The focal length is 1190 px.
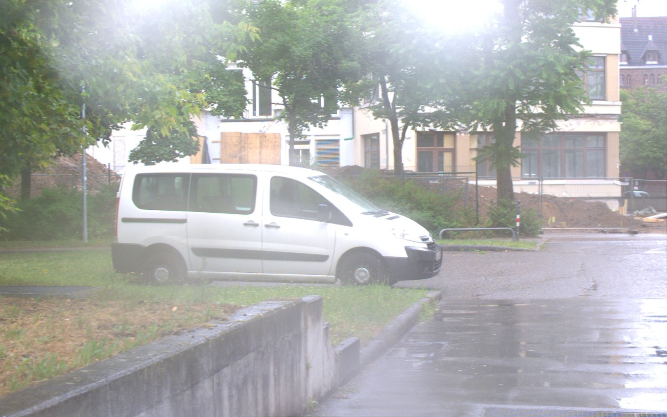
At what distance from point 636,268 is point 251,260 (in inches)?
305

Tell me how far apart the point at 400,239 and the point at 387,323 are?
4.17 metres

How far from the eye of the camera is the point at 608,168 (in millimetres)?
66043

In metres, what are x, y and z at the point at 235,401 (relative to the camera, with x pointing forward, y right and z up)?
(6.27, -0.51, -1.03)

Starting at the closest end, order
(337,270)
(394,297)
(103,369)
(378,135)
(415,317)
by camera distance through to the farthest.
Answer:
(103,369) < (415,317) < (394,297) < (337,270) < (378,135)

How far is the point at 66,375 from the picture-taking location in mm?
4875

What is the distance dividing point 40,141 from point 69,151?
0.98 ft

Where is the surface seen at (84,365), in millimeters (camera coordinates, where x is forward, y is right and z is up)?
(5128, -1063, -690)

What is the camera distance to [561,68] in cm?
3132

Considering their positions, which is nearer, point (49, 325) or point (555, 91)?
point (49, 325)

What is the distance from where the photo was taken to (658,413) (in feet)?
27.0

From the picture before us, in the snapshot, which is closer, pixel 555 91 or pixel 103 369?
pixel 103 369

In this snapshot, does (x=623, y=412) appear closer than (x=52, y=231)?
Yes

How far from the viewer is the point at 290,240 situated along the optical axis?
669 inches

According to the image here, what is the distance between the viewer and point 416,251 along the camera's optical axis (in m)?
16.7

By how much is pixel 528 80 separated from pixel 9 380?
27.7 m

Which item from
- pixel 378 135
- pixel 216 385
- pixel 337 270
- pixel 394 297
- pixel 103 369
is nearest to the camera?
pixel 103 369

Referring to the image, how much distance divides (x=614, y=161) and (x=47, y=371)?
2427 inches

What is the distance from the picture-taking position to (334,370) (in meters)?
8.73

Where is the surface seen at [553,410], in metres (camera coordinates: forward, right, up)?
(8.50, 1.59, -1.46)

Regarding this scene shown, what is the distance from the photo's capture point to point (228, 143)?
68.3 meters

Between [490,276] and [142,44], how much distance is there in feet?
37.5

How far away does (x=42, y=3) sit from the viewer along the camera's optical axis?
7806mm
